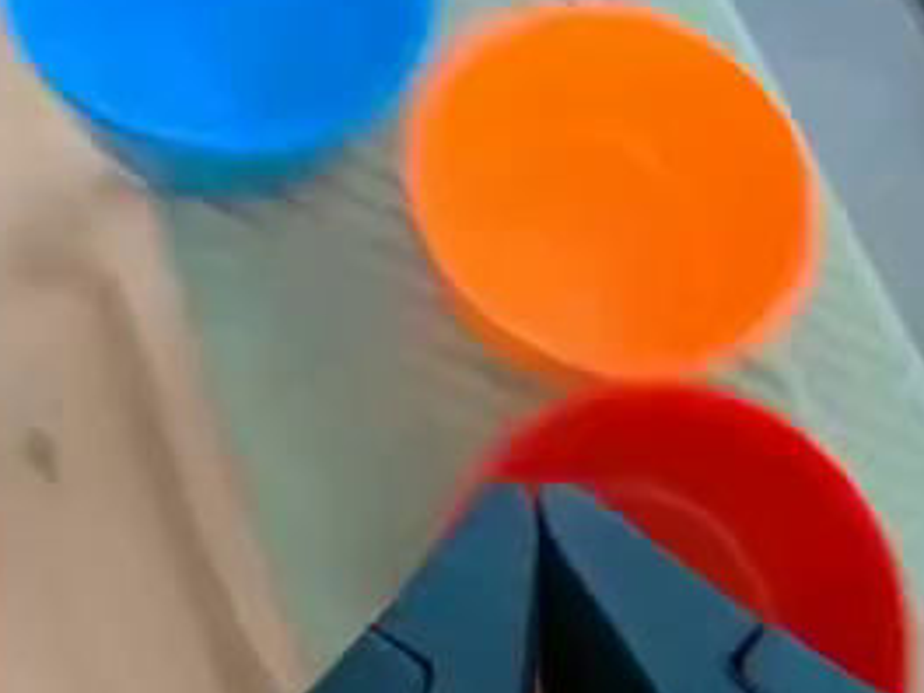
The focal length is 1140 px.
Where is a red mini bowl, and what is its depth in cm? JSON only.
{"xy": [684, 456], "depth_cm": 31.7}
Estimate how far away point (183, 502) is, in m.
0.448
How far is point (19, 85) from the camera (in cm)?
50.5
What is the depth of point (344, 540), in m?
0.316
